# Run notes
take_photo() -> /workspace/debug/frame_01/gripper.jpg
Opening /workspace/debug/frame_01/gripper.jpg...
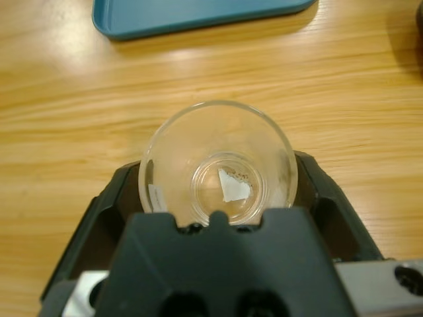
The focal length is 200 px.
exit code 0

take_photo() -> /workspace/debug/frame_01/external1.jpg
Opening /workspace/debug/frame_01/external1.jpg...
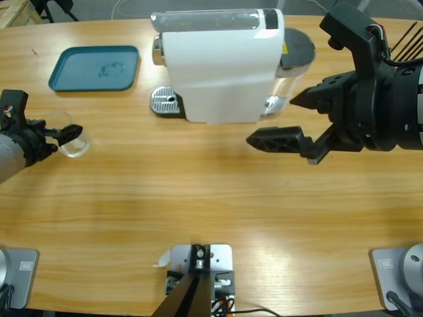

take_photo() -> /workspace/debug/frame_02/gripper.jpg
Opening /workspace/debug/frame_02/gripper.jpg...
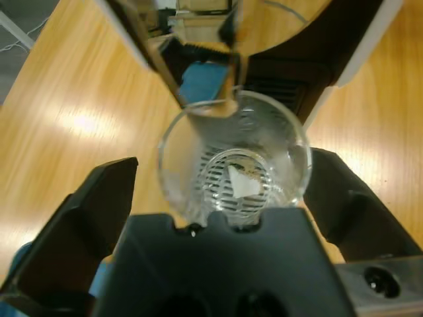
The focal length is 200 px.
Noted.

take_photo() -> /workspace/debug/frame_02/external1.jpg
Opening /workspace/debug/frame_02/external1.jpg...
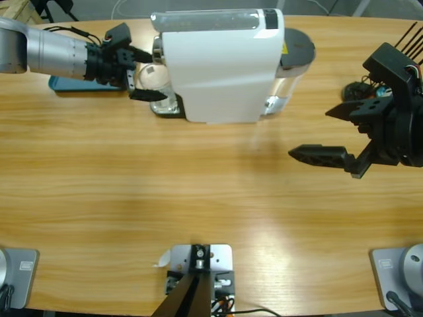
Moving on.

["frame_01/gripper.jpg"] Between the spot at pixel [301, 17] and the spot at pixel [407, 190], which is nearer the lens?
The nearer one is the spot at pixel [407, 190].
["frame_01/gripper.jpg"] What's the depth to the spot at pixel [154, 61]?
Roughly 20.0 cm from the viewpoint.
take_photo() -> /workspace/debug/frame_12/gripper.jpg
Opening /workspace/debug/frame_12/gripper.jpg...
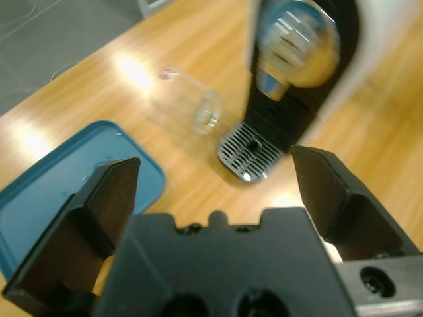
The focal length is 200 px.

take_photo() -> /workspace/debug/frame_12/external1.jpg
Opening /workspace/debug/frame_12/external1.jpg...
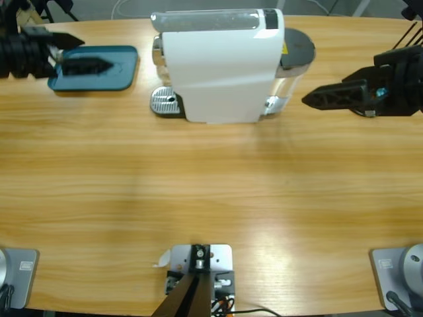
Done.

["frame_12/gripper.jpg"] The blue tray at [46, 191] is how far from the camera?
About 28.3 cm from the camera.
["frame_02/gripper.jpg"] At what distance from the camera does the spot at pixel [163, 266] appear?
Somewhere near 4.6 cm.
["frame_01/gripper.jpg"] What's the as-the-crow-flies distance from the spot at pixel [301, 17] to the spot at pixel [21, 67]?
~31.8 cm
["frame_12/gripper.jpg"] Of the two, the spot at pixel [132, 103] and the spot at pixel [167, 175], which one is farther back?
The spot at pixel [132, 103] lies farther out.
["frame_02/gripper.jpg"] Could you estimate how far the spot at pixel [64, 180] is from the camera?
The camera is 23.2 cm from the spot at pixel [64, 180].
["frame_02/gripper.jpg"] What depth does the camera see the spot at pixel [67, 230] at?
Looks like 6.8 cm.
